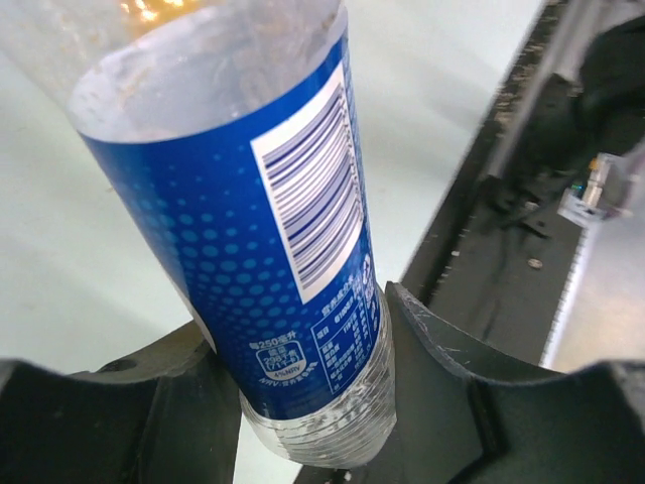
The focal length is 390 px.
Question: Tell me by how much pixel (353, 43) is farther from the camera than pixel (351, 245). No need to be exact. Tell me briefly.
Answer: By about 13 in.

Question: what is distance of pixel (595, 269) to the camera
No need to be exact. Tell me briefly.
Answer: 16 in or so.

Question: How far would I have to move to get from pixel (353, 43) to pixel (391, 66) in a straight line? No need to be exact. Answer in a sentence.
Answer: I'd say 2 in.

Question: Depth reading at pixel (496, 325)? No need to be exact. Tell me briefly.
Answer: Looks like 14 in.

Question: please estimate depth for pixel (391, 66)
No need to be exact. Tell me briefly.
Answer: Looks like 16 in.

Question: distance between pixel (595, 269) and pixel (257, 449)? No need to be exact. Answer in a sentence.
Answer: It's about 17 in.

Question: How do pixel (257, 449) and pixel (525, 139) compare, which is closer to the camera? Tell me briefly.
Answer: Pixel (257, 449).

